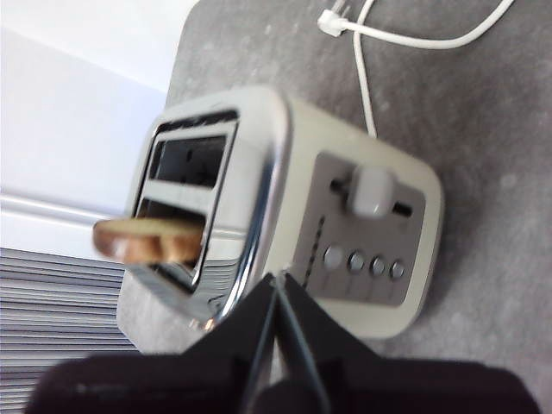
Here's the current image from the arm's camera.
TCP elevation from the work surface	208 mm.
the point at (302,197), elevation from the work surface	158 mm.
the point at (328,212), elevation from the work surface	137 mm.
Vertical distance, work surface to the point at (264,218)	177 mm.
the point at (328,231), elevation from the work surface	133 mm.
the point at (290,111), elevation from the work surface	173 mm.
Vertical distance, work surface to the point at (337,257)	120 mm.
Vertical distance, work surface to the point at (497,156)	0 mm.
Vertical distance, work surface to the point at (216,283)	180 mm.
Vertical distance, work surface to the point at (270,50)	0 mm.
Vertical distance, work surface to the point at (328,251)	128 mm.
